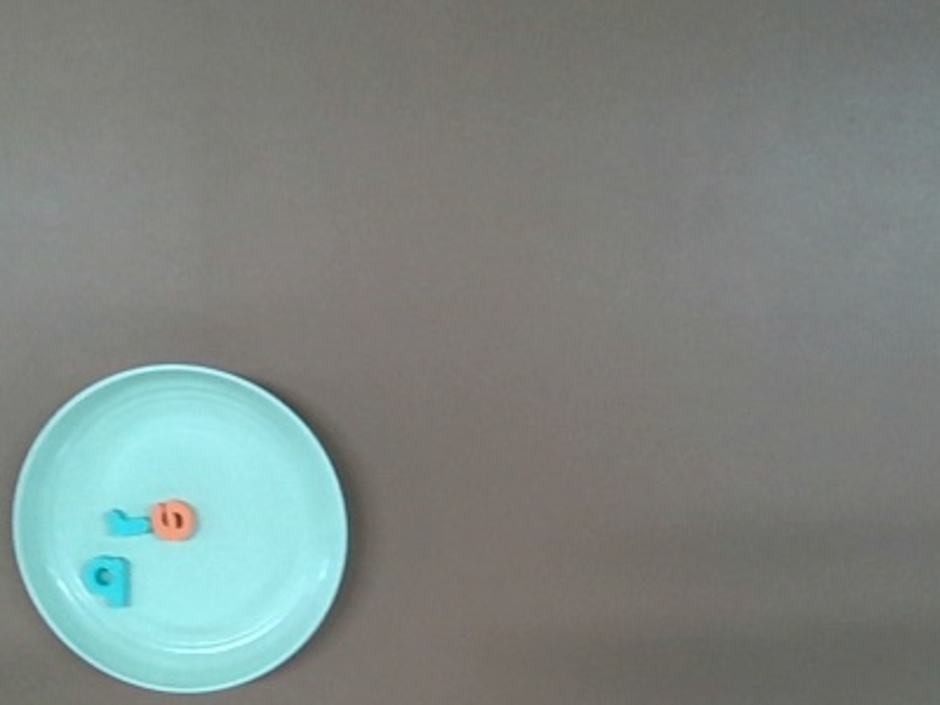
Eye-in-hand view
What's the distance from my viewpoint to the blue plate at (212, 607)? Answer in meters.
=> About 0.565 meters.
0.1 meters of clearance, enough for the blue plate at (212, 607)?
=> No.
